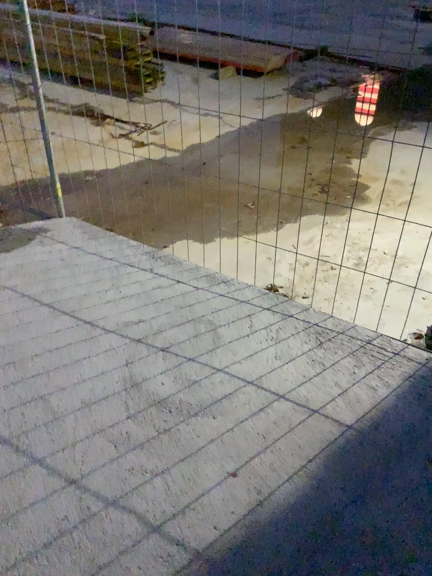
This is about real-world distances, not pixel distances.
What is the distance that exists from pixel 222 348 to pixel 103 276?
0.85 m

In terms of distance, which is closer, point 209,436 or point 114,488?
point 114,488

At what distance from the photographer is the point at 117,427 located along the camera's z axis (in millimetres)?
1696

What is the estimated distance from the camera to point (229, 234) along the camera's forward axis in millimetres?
3314

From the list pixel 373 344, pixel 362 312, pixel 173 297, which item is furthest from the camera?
pixel 362 312

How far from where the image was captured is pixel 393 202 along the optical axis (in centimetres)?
362

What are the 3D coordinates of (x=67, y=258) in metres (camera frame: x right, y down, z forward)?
(-0.83, -0.13, 2.68)

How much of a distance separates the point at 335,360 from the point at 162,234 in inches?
70.2

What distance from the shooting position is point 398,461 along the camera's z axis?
5.02 ft

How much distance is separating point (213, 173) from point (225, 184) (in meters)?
0.25

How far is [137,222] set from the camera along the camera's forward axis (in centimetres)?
348

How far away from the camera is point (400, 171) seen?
4.12 meters

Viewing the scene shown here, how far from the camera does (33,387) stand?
6.16 feet

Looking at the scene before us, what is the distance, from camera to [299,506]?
1425 millimetres

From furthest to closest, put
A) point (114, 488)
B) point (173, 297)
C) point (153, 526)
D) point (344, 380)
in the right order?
point (173, 297) > point (344, 380) > point (114, 488) > point (153, 526)

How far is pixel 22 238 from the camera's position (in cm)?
296

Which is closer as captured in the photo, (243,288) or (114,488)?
(114,488)

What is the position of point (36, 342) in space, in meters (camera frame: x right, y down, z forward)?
(-0.79, 0.26, 2.10)

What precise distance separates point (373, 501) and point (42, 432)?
1.12 meters

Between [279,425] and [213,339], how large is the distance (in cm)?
51

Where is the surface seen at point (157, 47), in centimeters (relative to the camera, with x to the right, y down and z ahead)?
(-25, -101, 206)

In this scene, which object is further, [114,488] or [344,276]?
[344,276]

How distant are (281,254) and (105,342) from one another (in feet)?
4.56
